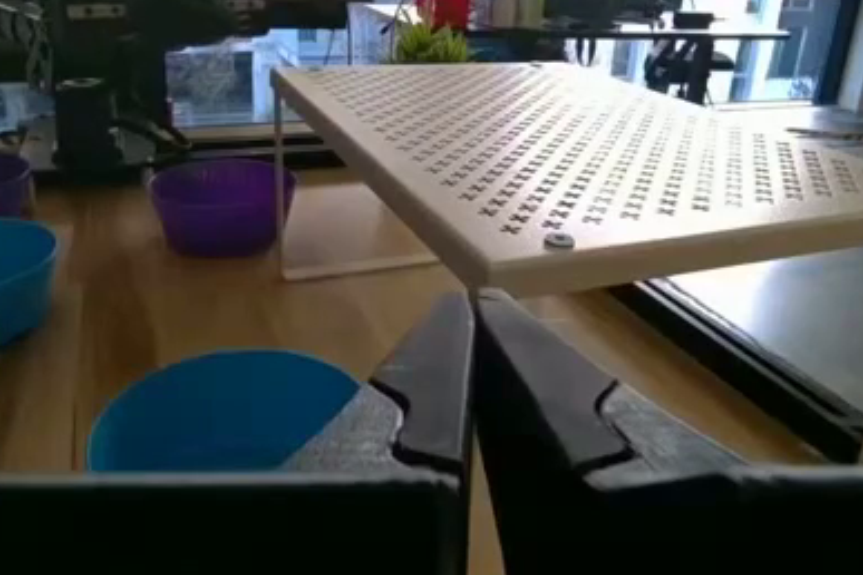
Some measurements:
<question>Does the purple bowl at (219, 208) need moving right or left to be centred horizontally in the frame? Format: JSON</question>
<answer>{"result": "right"}</answer>
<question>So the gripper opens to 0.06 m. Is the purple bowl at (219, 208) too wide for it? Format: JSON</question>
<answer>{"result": true}</answer>
